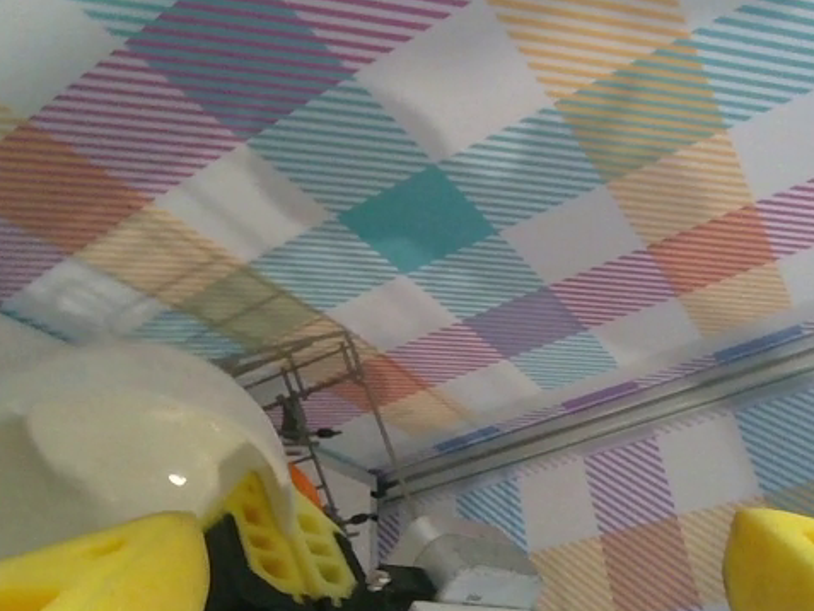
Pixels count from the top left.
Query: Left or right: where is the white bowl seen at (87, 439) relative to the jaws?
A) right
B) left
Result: B
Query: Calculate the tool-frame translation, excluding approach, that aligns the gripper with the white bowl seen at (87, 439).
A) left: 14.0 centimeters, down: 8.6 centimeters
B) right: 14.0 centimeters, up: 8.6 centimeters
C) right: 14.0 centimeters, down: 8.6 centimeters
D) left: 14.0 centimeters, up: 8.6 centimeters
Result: A
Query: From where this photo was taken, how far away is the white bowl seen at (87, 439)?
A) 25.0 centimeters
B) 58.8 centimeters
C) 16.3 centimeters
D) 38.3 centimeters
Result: A
